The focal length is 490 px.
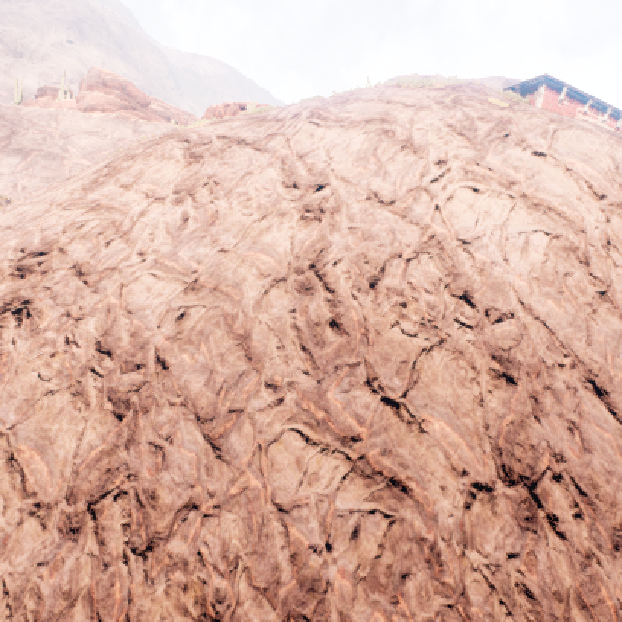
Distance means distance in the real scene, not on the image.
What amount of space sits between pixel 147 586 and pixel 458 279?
4.98 meters

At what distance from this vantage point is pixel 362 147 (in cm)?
850

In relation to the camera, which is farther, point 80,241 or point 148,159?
point 148,159

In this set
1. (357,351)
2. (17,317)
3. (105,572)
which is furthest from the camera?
(17,317)

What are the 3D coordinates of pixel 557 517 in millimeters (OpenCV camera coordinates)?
(2306, 1980, 4709)

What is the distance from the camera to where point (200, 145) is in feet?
32.2

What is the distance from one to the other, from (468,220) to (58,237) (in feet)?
20.6

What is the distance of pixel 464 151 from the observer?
790 cm

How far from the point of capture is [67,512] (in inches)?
168

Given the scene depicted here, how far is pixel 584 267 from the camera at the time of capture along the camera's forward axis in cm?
662

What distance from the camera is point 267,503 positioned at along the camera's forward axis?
4499mm

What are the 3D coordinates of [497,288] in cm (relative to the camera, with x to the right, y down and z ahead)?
(222, -22, 637)

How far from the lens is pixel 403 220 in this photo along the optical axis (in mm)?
7224

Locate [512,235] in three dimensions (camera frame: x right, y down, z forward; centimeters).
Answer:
(254, -91, 688)

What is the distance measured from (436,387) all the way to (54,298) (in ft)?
17.0

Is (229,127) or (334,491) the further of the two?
(229,127)

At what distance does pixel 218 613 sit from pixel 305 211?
18.4 ft

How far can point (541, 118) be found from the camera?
334 inches

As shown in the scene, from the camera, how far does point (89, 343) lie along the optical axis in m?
5.89

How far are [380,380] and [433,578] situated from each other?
210 cm

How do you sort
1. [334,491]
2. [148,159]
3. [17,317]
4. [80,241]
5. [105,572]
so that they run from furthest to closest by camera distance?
1. [148,159]
2. [80,241]
3. [17,317]
4. [334,491]
5. [105,572]

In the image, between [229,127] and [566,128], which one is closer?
[566,128]

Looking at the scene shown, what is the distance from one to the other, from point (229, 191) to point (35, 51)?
282ft
